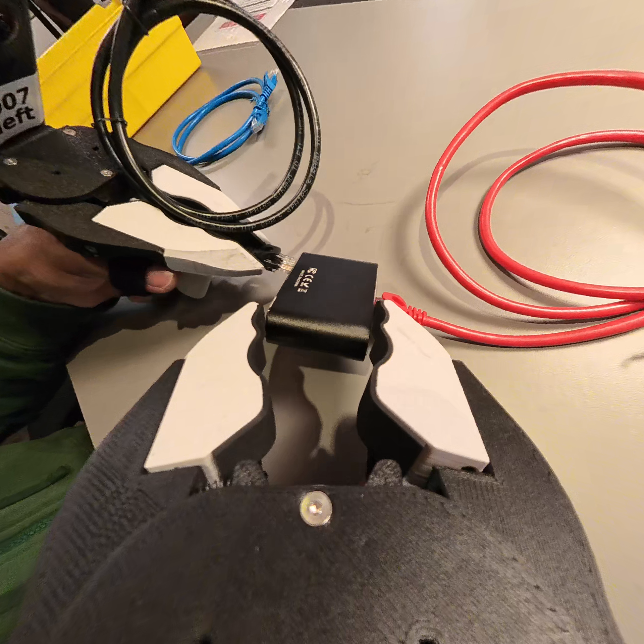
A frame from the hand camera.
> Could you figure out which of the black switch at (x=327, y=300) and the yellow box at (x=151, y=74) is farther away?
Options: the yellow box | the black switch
the yellow box
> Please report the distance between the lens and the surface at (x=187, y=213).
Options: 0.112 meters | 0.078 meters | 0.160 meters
0.160 meters
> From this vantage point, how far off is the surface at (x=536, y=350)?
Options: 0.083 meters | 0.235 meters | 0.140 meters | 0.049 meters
0.140 meters
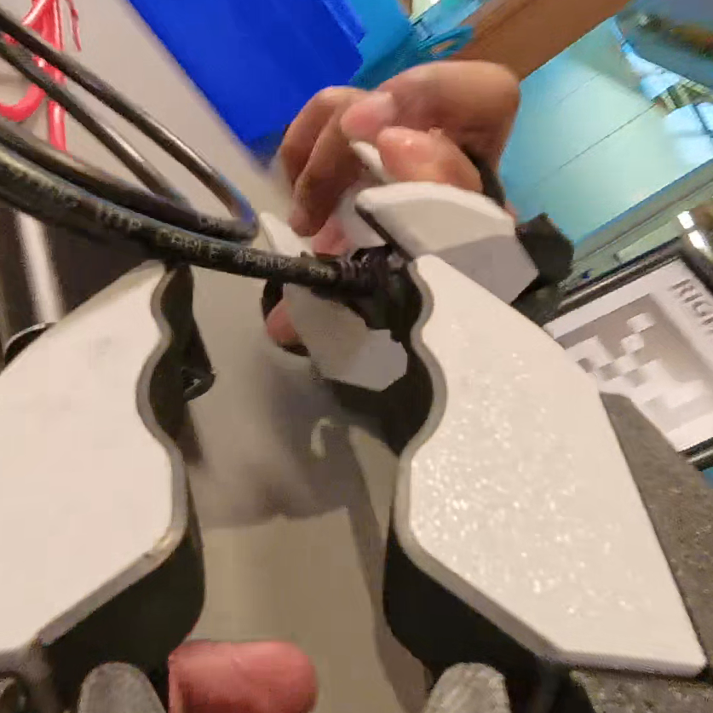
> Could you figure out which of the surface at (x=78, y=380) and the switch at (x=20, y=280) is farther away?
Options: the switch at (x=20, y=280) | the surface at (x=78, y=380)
the switch at (x=20, y=280)
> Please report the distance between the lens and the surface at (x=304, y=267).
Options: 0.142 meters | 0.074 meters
0.142 meters
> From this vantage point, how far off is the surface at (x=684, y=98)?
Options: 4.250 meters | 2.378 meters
4.250 meters
